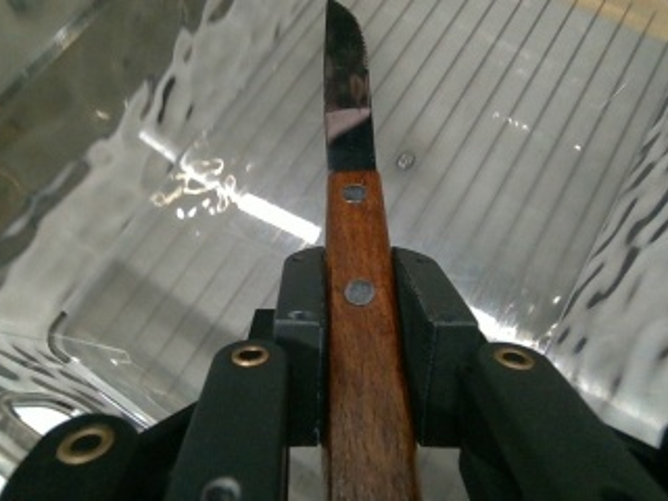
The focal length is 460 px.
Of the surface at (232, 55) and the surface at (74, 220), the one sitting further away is the surface at (232, 55).
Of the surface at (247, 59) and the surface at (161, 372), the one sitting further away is the surface at (247, 59).
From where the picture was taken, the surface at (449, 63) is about 0.192 m away.
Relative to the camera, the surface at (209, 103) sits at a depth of 0.172 m.
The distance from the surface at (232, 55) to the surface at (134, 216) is 0.071 m.
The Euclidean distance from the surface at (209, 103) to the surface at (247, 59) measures 0.025 m.
